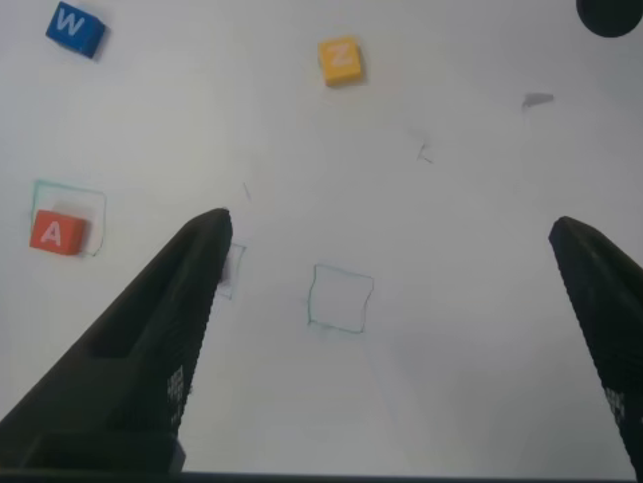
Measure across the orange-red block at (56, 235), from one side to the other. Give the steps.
Real size: about 2.8 cm
Opposite edges: (53, 251), (62, 215)
Size in the image = sqrt((62 - 53)^2 + (251 - 215)^2) = 37 px
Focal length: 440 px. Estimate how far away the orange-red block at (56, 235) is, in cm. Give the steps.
Depth = focal length * real size / size in the image = 440 * 2.8 / 37 = 33.3 cm
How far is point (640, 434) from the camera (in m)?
0.090
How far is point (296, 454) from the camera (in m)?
0.360
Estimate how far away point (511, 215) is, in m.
0.364
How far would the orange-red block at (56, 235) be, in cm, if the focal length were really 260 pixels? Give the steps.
Depth = focal length * real size / size in the image = 260 * 2.8 / 37 = 19.7 cm
